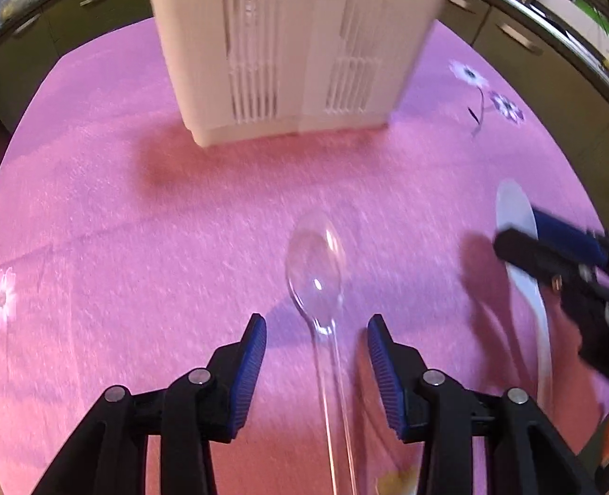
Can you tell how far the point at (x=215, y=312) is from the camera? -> 130 mm
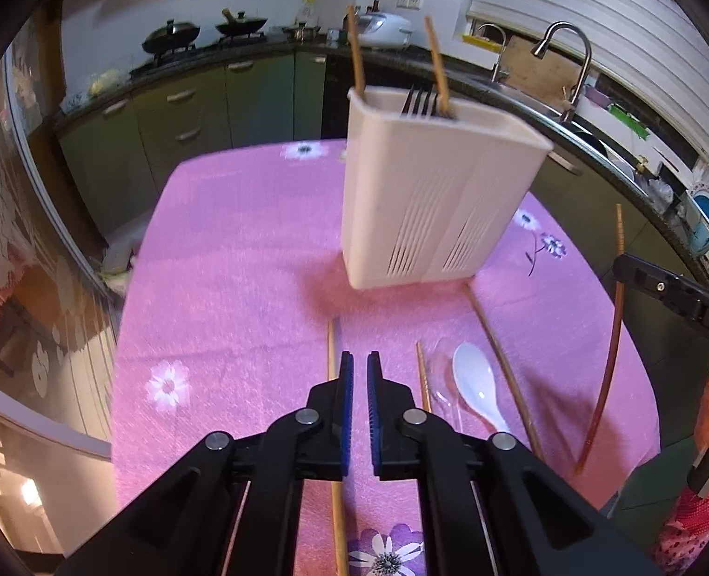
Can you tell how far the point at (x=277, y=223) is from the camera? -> 300 mm
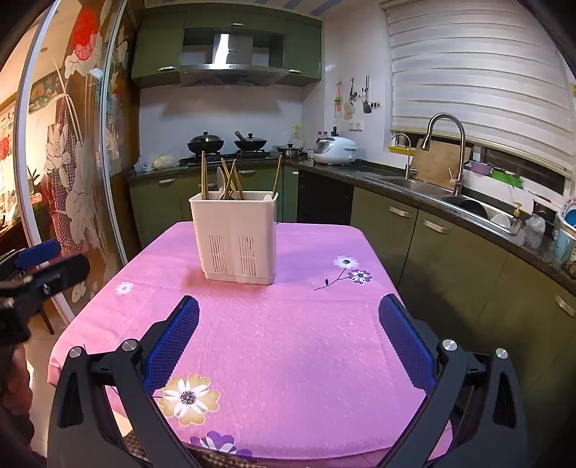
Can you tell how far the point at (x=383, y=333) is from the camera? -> 286 mm
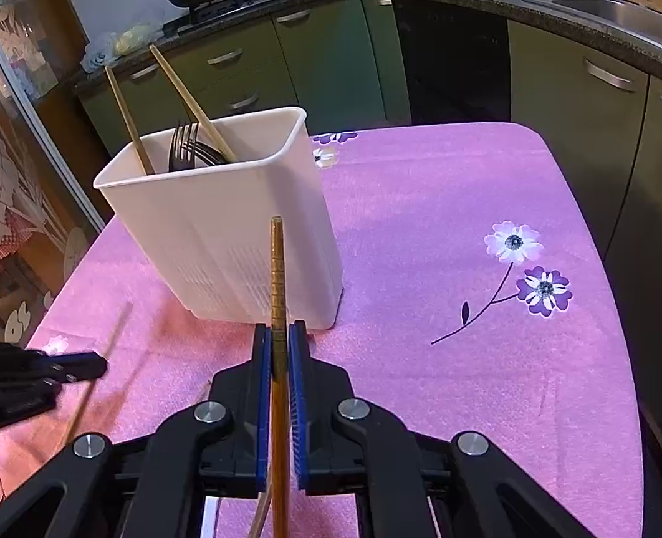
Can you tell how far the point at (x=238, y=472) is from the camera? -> 67 mm
